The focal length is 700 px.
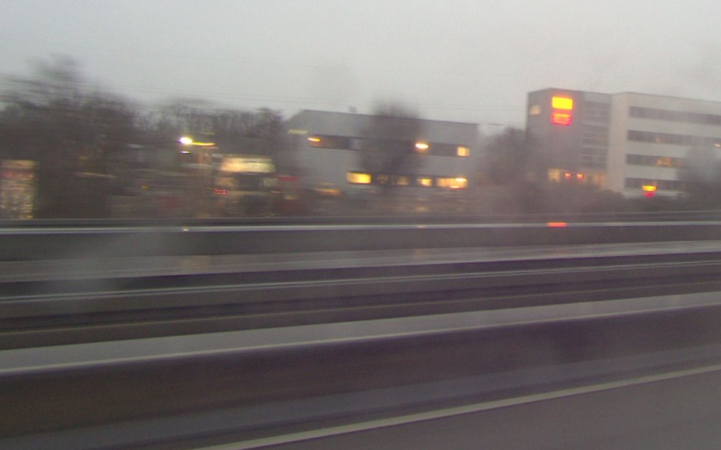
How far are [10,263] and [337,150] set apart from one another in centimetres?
7655

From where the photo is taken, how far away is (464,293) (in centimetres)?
616

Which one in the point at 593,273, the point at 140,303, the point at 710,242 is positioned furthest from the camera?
the point at 710,242

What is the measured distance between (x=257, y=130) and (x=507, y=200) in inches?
391

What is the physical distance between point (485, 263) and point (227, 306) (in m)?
2.79

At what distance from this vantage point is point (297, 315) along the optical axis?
5661 millimetres

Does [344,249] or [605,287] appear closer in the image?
[344,249]

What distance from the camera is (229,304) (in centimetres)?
559

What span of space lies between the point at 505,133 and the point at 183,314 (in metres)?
47.6

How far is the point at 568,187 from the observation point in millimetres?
27958

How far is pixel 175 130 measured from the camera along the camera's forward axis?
70.3 feet

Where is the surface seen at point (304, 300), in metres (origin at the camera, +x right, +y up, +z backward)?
(-0.42, -0.58, -5.73)

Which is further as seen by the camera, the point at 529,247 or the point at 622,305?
the point at 622,305

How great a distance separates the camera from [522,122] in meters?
52.2

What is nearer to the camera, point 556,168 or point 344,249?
point 344,249

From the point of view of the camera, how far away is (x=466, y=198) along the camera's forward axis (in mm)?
26066

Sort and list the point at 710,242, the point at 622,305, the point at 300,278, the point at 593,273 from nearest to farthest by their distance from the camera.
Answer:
the point at 300,278 → the point at 593,273 → the point at 622,305 → the point at 710,242

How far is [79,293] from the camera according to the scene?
5.29m

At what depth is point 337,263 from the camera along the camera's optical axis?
262 inches

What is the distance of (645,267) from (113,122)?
1709 centimetres

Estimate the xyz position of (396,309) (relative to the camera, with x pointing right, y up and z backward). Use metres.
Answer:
(0.32, -0.68, -5.98)

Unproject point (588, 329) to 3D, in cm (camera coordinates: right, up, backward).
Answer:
(228, -102, -679)

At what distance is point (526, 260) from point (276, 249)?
108 inches
